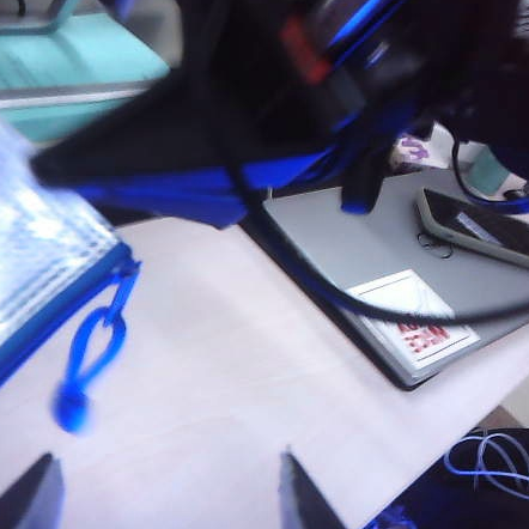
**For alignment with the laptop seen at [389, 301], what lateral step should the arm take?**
right: 16.0 centimetres

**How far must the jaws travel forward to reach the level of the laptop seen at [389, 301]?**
35.1 centimetres

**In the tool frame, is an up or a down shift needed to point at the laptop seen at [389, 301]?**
down

